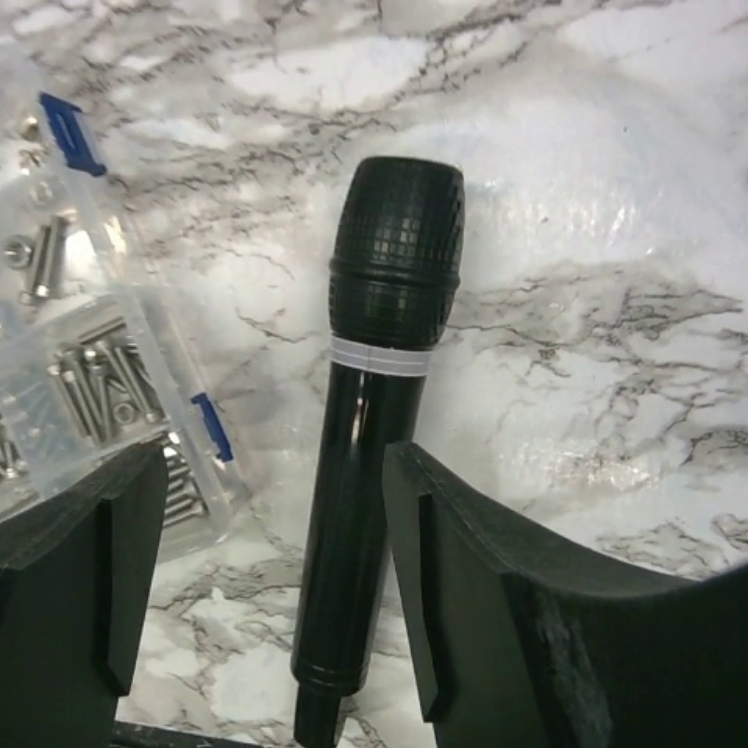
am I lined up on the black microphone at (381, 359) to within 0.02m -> no
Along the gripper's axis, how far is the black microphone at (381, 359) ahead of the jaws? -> Close to 5.6cm.
